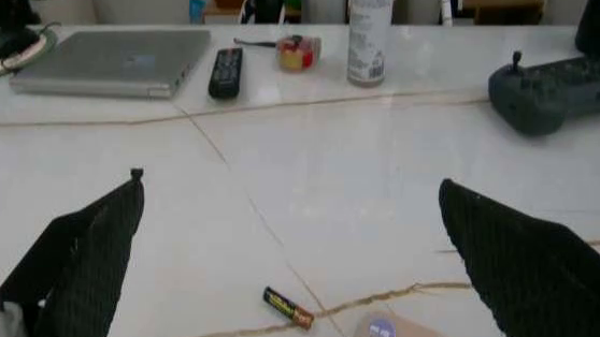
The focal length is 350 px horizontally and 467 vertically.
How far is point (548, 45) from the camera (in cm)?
53.4
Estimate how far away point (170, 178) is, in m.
0.41
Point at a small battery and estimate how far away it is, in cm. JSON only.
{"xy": [287, 308], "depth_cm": 27.6}
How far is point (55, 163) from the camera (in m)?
0.45
